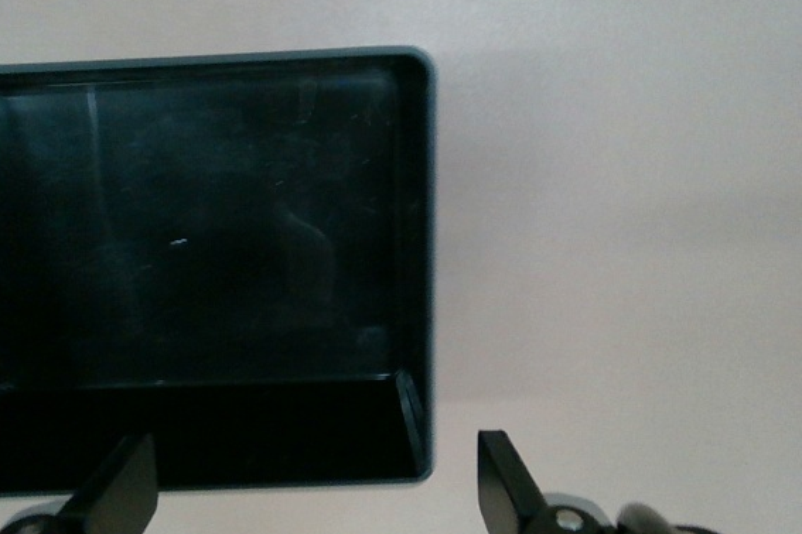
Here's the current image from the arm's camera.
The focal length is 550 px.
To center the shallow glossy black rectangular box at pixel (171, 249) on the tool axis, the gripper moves 11.2 cm left and 2.9 cm up.
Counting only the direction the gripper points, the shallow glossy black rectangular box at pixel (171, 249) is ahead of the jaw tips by 22.1 cm.
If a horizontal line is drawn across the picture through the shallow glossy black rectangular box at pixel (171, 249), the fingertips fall below it.
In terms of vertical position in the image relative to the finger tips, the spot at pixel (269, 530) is further down.
